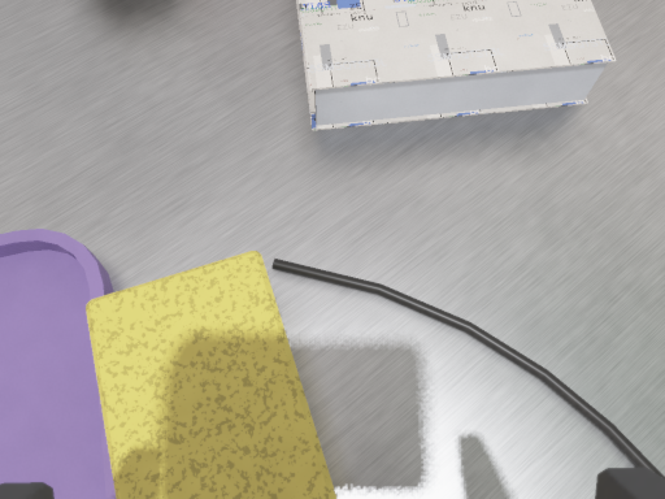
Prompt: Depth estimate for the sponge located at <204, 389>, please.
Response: 7 inches

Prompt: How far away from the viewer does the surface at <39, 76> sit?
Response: 11 inches

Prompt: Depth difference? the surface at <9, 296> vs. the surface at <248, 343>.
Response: 2 inches

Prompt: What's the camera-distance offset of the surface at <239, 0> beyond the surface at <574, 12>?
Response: 2 inches

